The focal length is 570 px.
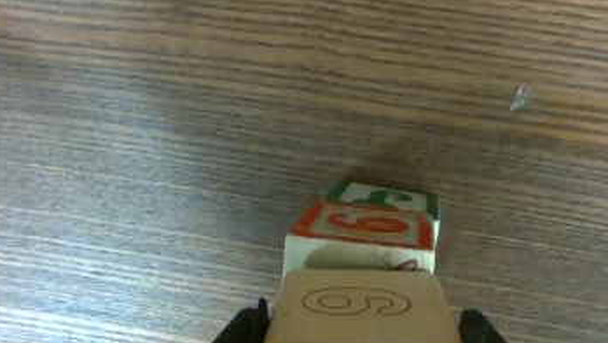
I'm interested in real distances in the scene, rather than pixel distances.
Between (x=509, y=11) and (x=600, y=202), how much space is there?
2.39 inches

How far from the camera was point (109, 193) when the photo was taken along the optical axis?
188 mm

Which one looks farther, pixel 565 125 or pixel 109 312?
pixel 109 312

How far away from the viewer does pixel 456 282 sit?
0.169 metres

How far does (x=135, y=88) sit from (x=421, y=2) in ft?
0.299

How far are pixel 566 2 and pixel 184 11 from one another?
0.111 meters

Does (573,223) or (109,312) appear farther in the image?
(109,312)

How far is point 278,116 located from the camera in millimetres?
172

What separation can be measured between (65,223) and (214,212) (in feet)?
0.165

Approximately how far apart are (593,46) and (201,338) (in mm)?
149

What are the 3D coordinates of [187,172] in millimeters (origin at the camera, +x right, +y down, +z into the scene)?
(-35, 0, 181)

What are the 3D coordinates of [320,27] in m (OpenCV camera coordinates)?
(0.005, -0.042, 0.164)

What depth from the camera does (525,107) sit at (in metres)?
0.156

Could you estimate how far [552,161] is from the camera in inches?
6.17

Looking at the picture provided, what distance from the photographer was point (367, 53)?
0.162 meters

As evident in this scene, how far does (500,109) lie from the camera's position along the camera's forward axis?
0.157 metres

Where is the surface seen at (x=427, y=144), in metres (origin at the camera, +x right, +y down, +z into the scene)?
(0.036, -0.008, 0.164)

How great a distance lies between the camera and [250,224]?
18.0cm

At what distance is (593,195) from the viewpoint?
0.156 meters

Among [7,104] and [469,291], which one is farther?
[7,104]

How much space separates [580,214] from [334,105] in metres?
0.078
